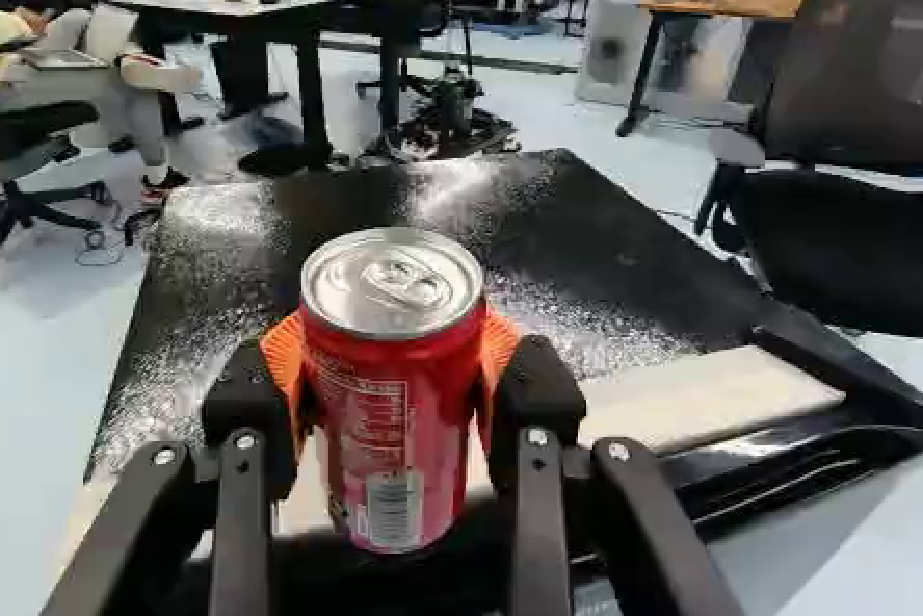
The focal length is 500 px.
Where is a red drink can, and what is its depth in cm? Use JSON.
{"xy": [389, 294], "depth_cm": 14.3}
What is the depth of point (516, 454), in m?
0.12
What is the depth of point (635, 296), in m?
0.37
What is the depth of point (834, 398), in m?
0.29
